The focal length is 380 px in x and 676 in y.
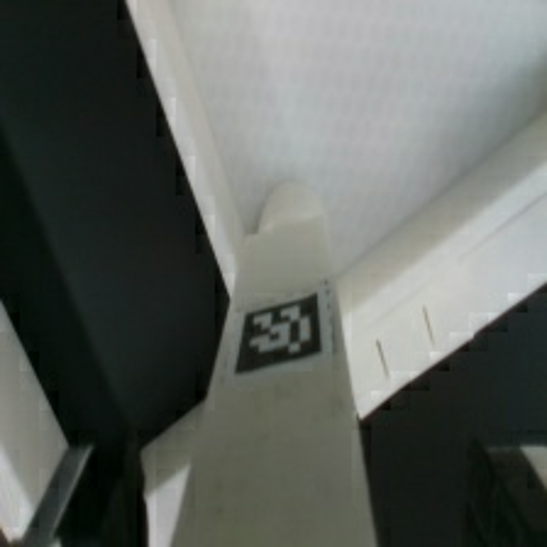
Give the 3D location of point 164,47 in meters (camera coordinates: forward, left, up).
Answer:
(0.144, 0.042, 0.047)

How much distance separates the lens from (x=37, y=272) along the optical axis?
0.193 m

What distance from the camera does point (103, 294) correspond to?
0.195m

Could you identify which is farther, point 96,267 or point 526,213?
point 96,267

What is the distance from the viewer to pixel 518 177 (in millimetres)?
147

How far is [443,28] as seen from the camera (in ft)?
0.523

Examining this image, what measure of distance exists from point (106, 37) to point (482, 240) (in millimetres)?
163

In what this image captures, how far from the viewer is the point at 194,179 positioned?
5.94 inches

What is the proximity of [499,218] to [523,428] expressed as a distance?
0.292 feet

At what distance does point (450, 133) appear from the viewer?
0.168m

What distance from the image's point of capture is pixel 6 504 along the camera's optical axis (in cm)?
18.7

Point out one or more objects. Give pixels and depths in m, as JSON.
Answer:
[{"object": "slab", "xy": [367, 123], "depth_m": 0.169}]

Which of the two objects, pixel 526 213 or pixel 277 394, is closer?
pixel 277 394

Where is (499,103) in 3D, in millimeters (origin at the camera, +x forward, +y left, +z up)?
(164, -94, 40)

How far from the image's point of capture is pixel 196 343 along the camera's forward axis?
0.199 meters

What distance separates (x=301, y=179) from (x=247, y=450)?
0.113 meters

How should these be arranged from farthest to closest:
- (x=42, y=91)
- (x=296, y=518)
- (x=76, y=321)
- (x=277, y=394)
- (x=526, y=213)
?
(x=76, y=321) > (x=42, y=91) > (x=526, y=213) > (x=277, y=394) > (x=296, y=518)

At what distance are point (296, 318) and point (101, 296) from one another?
13.3 centimetres
